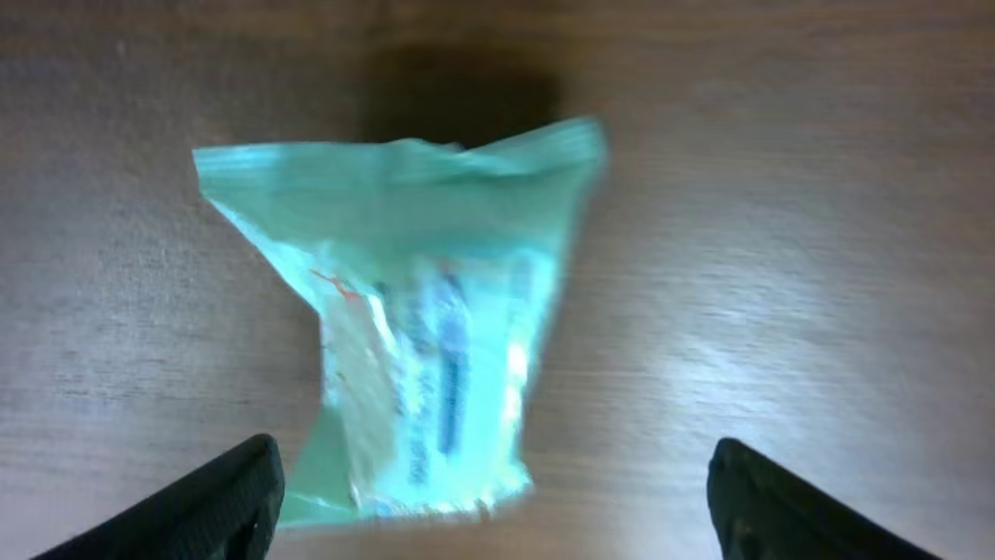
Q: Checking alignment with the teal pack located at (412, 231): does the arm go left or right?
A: left
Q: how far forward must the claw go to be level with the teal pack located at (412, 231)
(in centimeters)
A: 2.5
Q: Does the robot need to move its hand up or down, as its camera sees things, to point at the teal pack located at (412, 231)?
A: up
